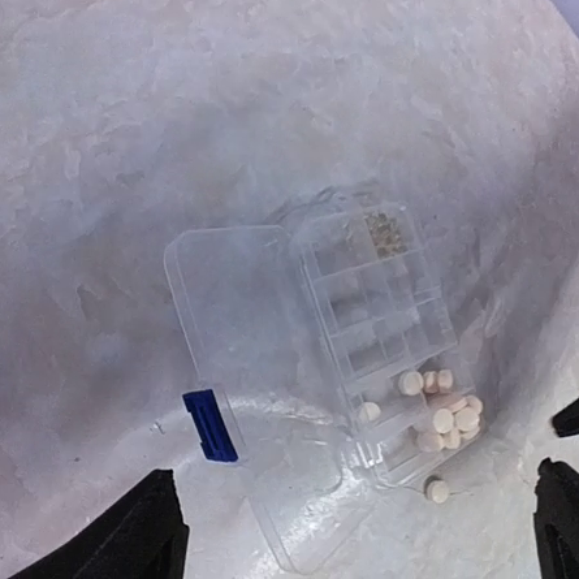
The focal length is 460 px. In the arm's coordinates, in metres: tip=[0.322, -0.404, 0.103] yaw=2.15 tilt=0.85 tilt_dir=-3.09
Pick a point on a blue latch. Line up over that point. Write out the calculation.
Blue latch: pixel (210, 427)
Spot straight below the gripper: (238, 443)
Offset right in the picture: about -0.020 m
Offset up in the picture: about 0.010 m
Picture right, in the arm's axes = (cos(yaw), sin(yaw)) = (cos(2.15), sin(2.15)) = (-0.547, 0.837)
Picture up, in the arm's axes = (-sin(yaw), cos(yaw)) = (-0.837, -0.547)
Move = offset right * picture right + offset up * picture up = -0.020 * (-0.547, 0.837) + 0.010 * (-0.837, -0.547) = (0.003, -0.022) m
New position = tip + move = (0.322, -0.404) + (0.003, -0.022) = (0.325, -0.426) m
Length of the move = sqrt(0.003^2 + (-0.022)^2) = 0.022 m
Already lined up (within 0.02 m)? 0.022 >= 0.02, so no
